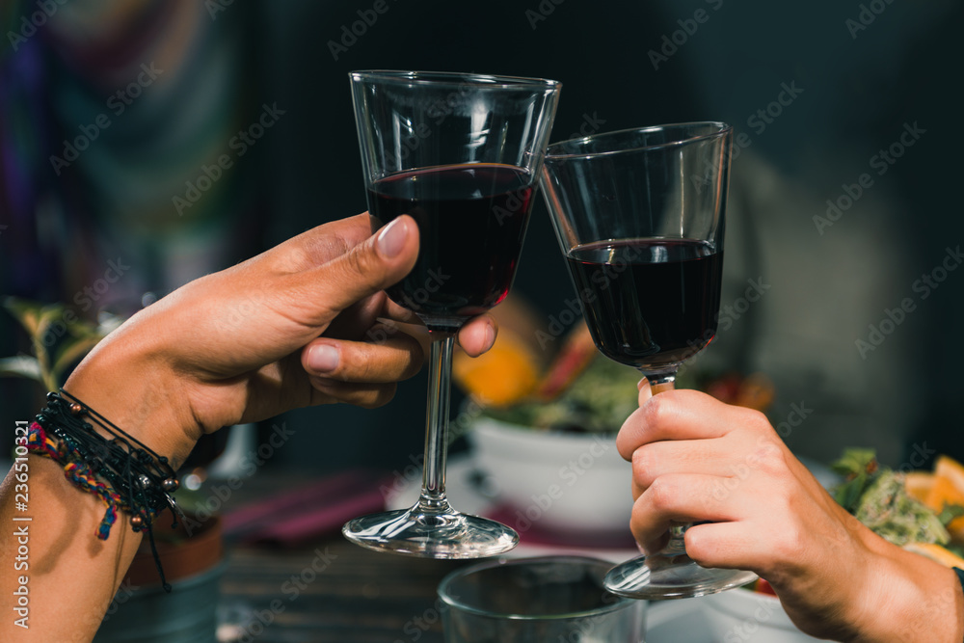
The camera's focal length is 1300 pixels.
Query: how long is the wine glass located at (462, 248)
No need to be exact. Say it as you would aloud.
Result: Seventeen centimetres
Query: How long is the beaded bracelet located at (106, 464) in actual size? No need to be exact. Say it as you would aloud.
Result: Seven centimetres
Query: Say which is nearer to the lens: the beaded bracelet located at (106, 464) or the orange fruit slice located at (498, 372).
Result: The beaded bracelet
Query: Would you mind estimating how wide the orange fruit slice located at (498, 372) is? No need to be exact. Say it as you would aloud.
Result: Five centimetres
